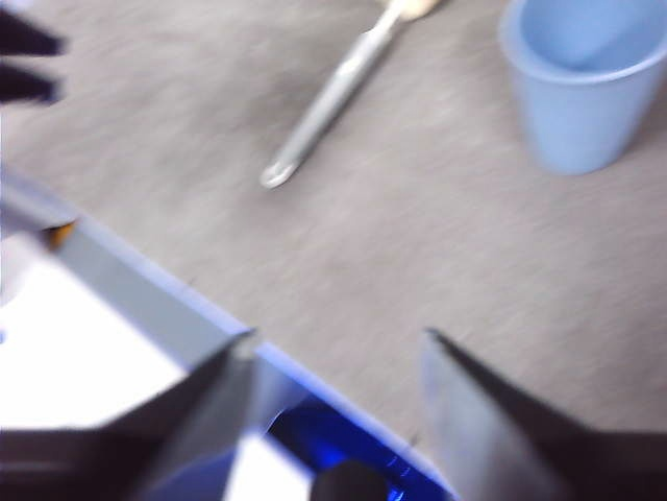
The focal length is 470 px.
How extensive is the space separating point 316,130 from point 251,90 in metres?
0.099

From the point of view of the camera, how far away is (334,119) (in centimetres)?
41.1

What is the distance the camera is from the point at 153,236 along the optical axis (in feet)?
1.391

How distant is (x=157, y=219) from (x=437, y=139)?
0.844 feet

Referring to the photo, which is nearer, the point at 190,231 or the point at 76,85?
the point at 190,231

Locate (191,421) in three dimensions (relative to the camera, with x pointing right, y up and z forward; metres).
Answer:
(-0.026, -0.030, 0.082)

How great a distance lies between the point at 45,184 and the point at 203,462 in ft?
1.702

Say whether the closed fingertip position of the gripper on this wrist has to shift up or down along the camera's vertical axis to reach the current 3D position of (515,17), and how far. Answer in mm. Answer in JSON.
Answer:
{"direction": "up", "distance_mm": 153}

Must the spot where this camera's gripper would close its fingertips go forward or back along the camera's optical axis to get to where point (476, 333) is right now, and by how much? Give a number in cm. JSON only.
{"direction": "forward", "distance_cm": 16.8}

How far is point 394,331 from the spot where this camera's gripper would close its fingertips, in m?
0.192

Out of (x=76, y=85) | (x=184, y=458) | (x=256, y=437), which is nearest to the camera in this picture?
(x=184, y=458)

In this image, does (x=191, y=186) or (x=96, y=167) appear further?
(x=96, y=167)

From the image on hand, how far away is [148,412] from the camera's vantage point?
3.32 inches

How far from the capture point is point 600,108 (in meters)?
0.260

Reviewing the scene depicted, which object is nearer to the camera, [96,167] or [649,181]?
[649,181]

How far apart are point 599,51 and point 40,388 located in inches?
19.53

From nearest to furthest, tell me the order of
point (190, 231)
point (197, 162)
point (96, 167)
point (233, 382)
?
point (233, 382), point (190, 231), point (197, 162), point (96, 167)

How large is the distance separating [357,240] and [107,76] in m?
0.389

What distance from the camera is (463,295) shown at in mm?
314

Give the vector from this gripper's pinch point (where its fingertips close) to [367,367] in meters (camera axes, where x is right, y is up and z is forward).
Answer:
(0.017, -0.054, 0.182)

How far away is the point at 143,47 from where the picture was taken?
21.40 inches

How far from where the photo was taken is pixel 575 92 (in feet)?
0.819

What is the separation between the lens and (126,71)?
1.757ft

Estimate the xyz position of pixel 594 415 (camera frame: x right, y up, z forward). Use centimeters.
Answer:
(14.1, -9.3, 26.4)

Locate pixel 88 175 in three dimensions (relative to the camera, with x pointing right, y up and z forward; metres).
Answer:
(-0.261, 0.075, 0.485)

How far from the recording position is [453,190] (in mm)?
346

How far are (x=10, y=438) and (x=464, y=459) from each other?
7.9 cm
